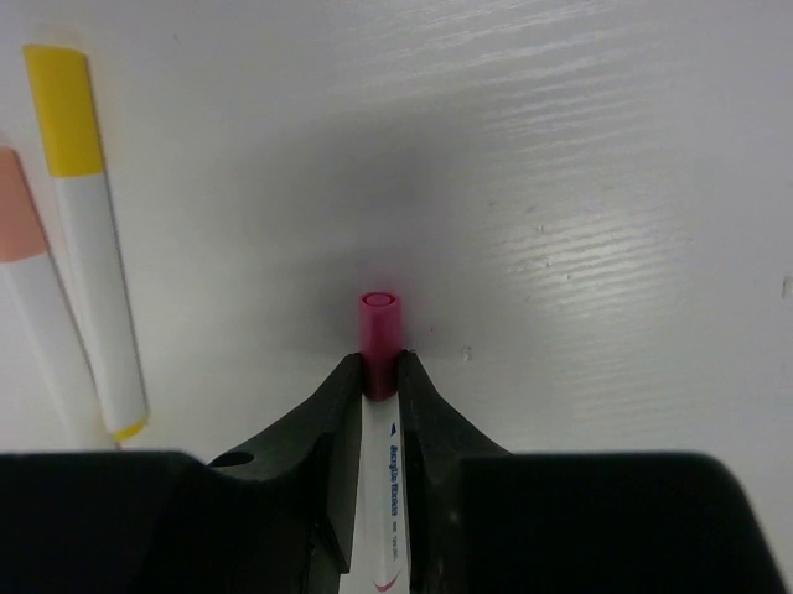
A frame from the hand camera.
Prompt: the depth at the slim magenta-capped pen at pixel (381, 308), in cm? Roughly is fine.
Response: 14

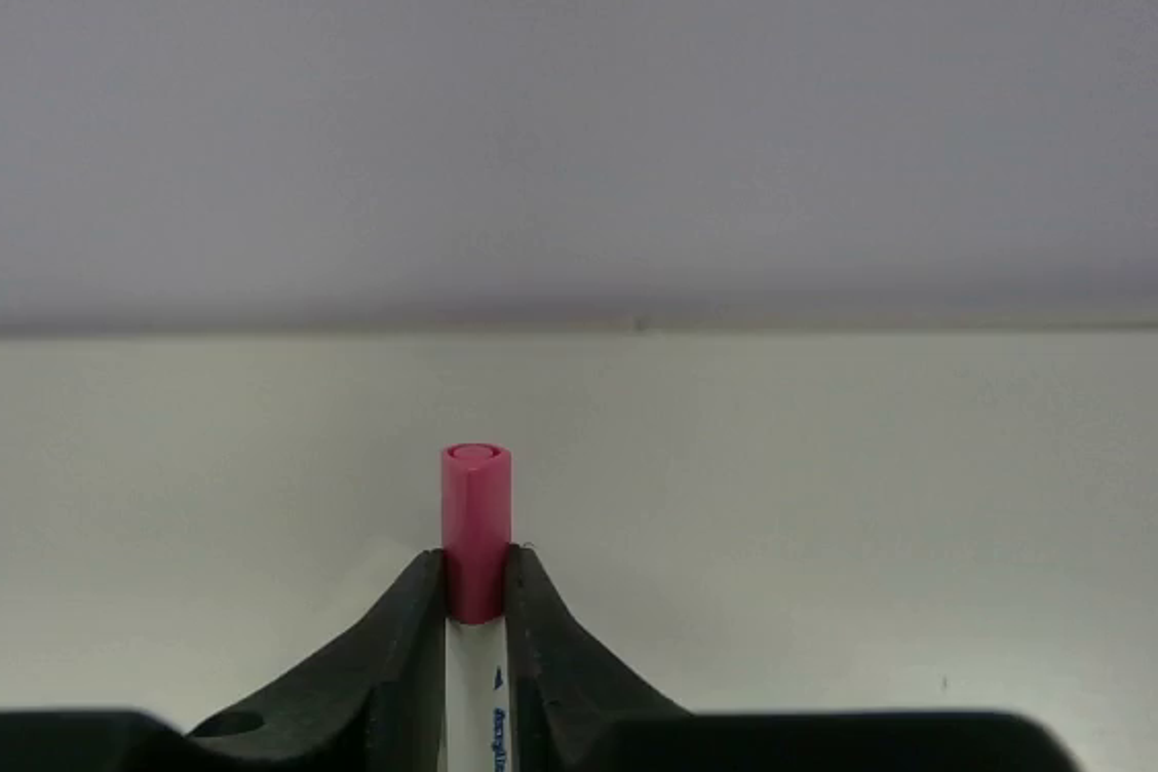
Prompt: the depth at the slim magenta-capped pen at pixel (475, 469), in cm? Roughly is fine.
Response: 13

